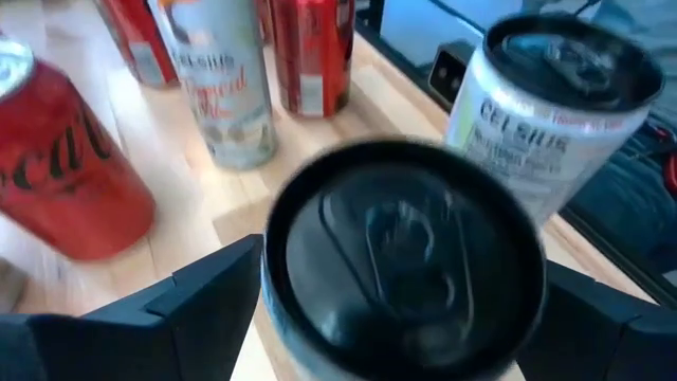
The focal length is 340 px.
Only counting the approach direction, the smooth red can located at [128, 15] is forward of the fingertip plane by twenty-one centimetres.
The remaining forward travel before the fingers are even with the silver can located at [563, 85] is one centimetre.
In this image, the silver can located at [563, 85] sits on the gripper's right.
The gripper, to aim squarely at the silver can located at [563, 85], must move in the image up.
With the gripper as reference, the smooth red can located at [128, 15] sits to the left.
